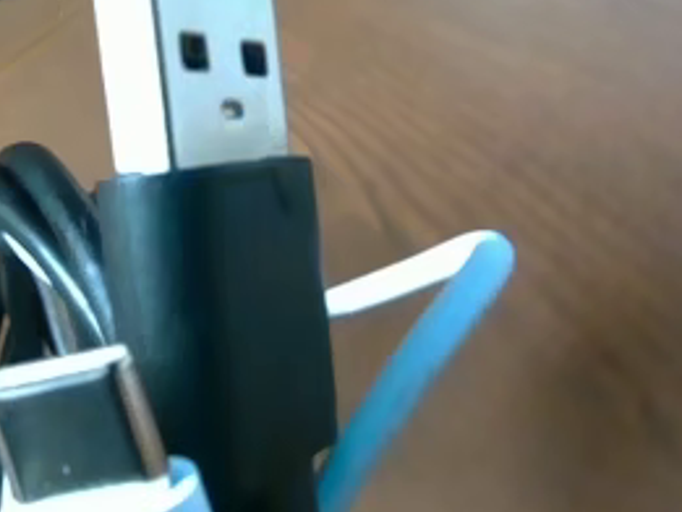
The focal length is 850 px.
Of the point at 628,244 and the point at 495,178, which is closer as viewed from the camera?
the point at 628,244

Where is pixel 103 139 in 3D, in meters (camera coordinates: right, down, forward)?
(-0.193, -0.095, 0.667)

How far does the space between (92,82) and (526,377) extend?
527mm

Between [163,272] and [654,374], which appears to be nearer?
[163,272]

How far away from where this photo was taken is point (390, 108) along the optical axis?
0.54 m

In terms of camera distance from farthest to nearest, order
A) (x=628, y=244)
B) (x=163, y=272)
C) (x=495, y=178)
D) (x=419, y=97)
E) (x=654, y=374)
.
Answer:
(x=419, y=97), (x=495, y=178), (x=628, y=244), (x=654, y=374), (x=163, y=272)

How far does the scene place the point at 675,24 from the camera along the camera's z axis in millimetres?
494

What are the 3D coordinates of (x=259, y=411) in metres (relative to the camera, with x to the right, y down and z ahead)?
(-0.008, 0.015, 0.085)

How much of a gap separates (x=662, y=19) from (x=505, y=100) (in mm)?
92

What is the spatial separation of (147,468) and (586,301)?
1.122 feet

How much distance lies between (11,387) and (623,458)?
304 millimetres

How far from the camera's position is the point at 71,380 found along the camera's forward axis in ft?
0.22

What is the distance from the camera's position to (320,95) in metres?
0.59

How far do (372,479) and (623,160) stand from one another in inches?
7.82

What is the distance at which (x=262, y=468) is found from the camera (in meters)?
0.08

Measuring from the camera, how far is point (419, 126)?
1.703ft

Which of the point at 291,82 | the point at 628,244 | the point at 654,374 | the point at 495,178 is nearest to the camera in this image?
the point at 654,374

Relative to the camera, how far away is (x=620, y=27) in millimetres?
511

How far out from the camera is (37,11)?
876mm

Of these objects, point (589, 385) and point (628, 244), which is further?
point (628, 244)

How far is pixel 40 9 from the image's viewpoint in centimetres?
87.6

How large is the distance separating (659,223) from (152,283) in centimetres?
36.1

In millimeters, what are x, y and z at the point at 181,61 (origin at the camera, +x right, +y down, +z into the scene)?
(-17, -20, 86)
